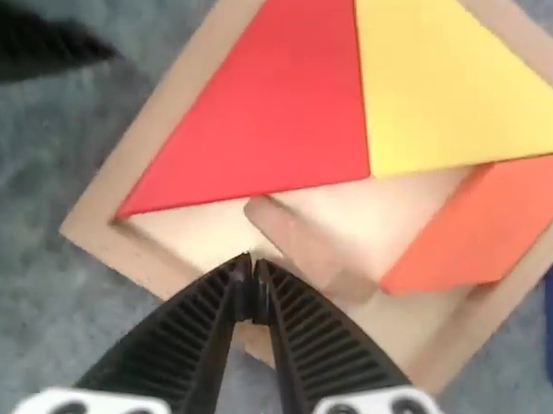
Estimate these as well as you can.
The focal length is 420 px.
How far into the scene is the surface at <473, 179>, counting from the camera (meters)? 0.121 m
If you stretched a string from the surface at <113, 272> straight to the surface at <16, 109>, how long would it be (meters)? 0.052 m
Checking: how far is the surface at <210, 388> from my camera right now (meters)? 0.092 m
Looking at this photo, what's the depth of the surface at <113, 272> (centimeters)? 12.2 cm
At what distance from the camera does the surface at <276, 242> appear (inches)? 4.6 in
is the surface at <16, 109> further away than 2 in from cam yep
